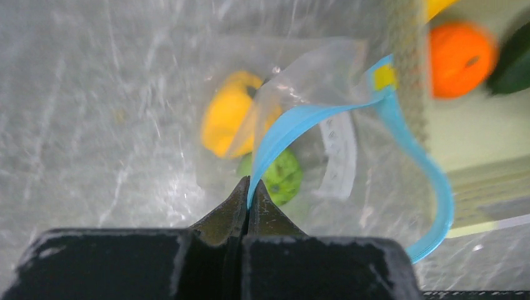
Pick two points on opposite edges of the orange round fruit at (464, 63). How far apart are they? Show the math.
Physical size ≈ 6.9 cm
Opposite edges: (462, 22), (466, 93)
Size in pixels = √((466 - 462)² + (93 - 22)²) = 71 px
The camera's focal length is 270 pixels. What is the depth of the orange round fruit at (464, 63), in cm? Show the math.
Distance from the camera = focal length · physical size / size in pixels = 270 · 6.9 / 71 = 26.2 cm
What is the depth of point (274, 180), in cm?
29.0
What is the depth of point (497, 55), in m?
0.31
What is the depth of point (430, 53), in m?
0.26
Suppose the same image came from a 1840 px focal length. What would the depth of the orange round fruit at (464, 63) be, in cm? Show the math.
Distance from the camera = focal length · physical size / size in pixels = 1840 · 6.9 / 71 = 178.8 cm
